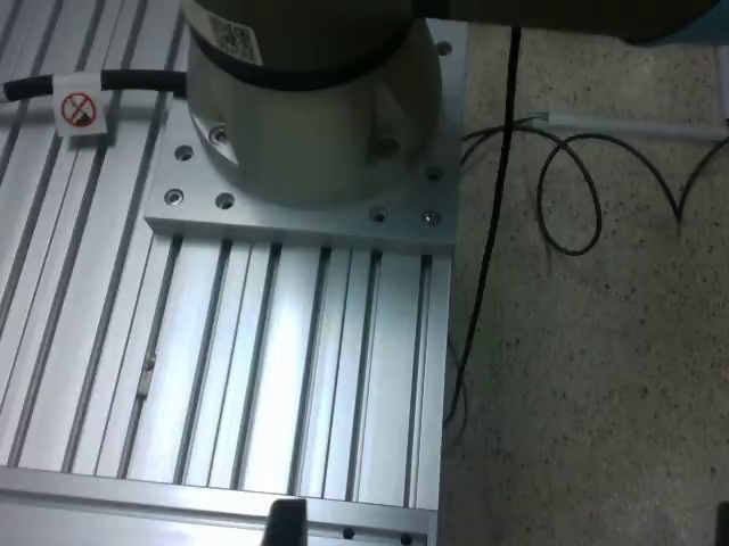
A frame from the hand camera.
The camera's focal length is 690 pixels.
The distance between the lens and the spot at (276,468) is 0.366m.
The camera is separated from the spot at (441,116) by 0.423m.
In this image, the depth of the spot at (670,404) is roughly 1.176m.
